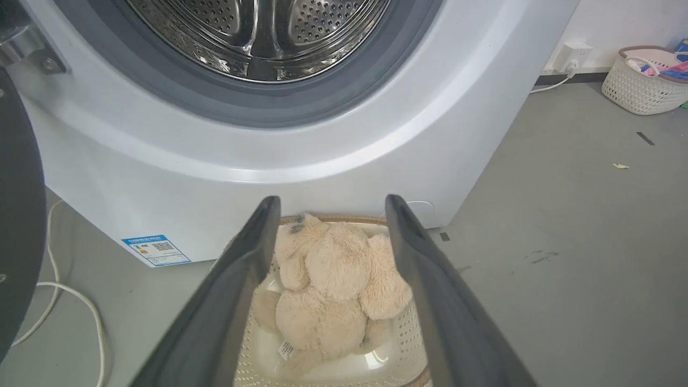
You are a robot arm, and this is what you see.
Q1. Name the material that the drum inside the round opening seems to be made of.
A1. Shiny perforated metal

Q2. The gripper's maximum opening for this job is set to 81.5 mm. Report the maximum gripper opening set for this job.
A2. The maximum gripper opening is set to 81.5 mm.

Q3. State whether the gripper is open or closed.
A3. The gripper is open.

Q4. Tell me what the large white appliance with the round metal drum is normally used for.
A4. It is normally used for washing clothes and other laundry.

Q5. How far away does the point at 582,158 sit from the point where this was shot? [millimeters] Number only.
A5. 727

